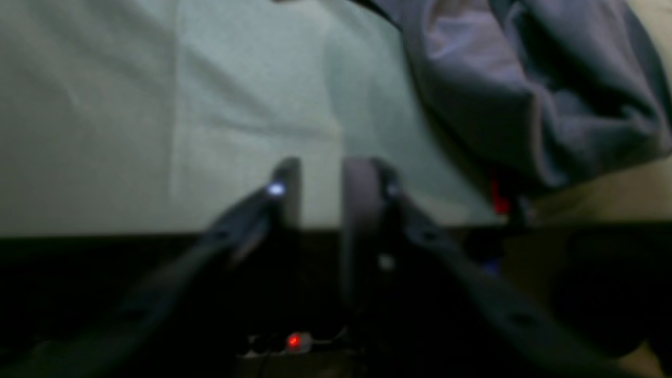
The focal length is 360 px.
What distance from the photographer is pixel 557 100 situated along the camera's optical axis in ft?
0.810

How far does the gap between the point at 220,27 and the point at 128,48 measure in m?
0.071

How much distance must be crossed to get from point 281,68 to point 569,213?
0.236 m

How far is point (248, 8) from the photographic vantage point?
0.285 meters

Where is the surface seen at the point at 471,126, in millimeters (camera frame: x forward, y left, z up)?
(234, -87, 40)

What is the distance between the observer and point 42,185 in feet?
0.769

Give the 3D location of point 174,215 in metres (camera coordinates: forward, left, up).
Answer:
(0.234, 0.108, -0.018)

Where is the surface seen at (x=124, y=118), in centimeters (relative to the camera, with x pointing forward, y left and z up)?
(25.2, 15.1, 5.0)

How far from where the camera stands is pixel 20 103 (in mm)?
251

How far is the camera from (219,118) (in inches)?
10.10

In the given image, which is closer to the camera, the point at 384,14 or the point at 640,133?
the point at 640,133

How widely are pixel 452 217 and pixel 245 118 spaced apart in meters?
0.161

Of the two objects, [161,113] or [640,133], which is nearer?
[640,133]

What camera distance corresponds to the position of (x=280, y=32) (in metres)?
0.280

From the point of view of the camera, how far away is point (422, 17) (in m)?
0.244

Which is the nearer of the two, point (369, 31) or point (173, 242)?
point (173, 242)

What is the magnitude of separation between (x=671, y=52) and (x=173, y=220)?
16.51 inches

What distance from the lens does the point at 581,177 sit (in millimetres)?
222

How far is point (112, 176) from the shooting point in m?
0.239

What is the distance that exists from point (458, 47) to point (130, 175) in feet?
0.759
